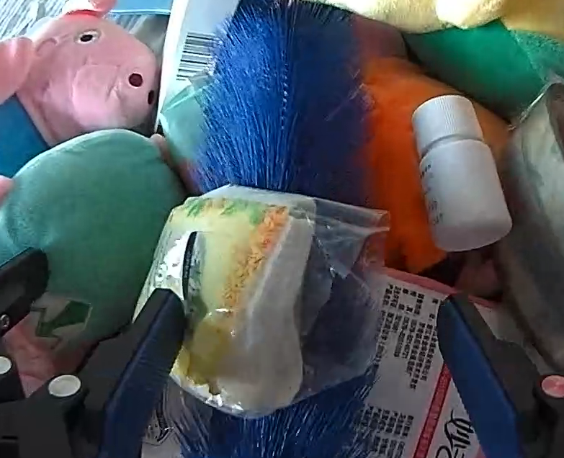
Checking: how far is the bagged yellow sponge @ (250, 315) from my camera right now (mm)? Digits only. 100
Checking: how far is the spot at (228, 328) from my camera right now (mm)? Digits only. 100
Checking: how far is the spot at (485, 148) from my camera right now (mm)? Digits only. 135
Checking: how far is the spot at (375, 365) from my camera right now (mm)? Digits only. 137
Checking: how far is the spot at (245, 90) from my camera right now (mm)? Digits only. 149
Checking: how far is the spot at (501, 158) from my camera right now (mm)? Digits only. 142
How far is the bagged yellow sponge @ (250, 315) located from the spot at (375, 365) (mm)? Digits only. 58
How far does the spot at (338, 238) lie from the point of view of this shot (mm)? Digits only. 106
